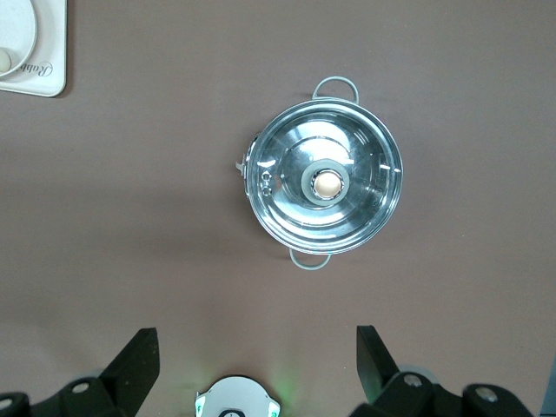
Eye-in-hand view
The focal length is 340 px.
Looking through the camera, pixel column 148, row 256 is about 27.1 in away.
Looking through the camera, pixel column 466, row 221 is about 26.1 in away.
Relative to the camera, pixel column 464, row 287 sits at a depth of 27.2 in.
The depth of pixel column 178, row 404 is 29.9 in.
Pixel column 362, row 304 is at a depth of 27.6 in.
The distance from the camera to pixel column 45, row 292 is 27.9 in.
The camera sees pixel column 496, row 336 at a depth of 28.0 in.
